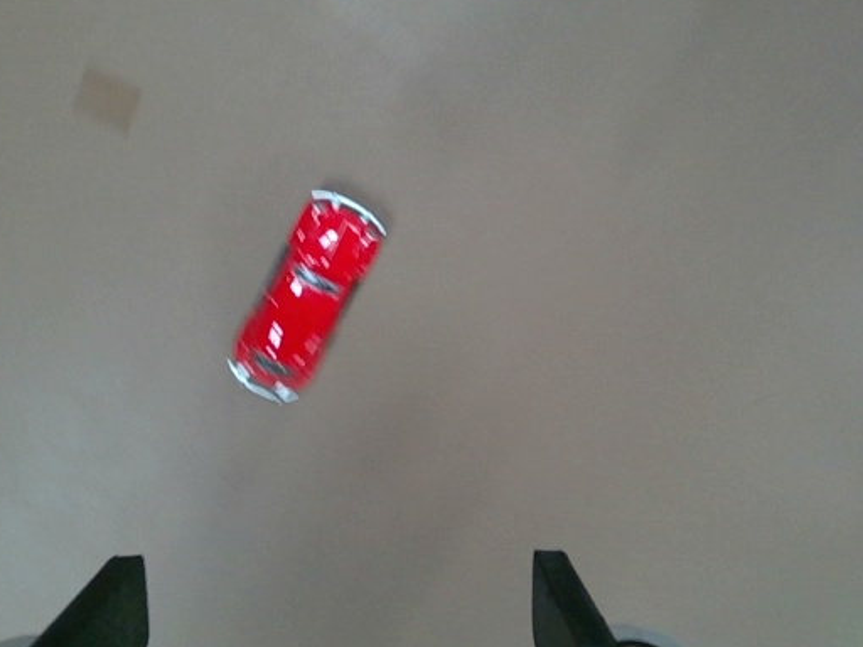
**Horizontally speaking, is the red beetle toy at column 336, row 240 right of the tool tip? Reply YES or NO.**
NO

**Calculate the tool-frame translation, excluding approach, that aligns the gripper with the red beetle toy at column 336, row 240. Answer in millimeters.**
left: 15 millimeters, up: 87 millimeters

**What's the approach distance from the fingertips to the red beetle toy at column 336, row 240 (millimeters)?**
185 millimeters

